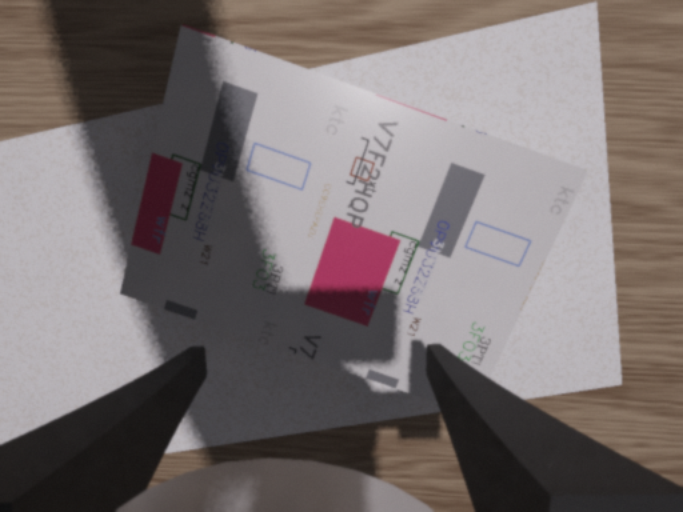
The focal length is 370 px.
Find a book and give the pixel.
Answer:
[338, 218]

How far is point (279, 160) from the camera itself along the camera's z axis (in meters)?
0.171

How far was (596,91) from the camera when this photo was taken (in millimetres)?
183

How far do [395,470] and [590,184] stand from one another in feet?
0.648

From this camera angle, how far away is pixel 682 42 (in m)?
0.177

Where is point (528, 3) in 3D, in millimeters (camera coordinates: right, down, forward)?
(89, -120, 177)

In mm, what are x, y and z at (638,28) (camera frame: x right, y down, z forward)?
(141, -108, 177)

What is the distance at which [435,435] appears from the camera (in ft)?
0.738

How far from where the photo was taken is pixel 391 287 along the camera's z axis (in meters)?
0.180

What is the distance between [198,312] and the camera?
18.7 cm

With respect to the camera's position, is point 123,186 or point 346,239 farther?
point 123,186

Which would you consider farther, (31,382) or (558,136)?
(31,382)

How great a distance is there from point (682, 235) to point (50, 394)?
37.3 centimetres

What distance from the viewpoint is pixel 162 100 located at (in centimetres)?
19.4

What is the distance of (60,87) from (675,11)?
30.5 cm

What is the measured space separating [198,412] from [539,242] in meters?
0.214

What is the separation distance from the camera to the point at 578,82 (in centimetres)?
18.2

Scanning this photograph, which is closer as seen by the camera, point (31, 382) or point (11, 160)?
point (11, 160)
